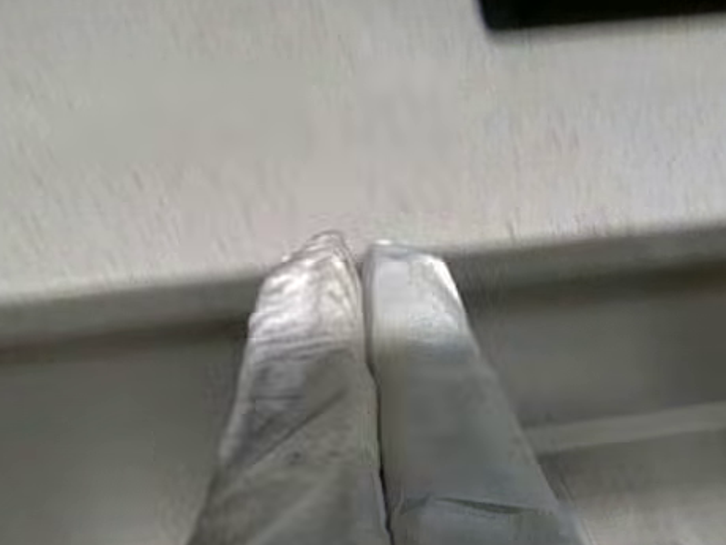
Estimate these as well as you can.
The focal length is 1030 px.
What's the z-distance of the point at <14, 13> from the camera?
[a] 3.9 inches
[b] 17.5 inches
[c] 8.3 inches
b
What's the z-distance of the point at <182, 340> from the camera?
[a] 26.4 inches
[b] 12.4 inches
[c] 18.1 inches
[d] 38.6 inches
c
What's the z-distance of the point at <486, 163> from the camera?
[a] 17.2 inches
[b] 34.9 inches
a
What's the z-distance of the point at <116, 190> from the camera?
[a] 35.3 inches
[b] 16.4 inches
b
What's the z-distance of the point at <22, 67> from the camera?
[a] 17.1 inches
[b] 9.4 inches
a
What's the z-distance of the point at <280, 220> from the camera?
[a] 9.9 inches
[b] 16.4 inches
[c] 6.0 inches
b
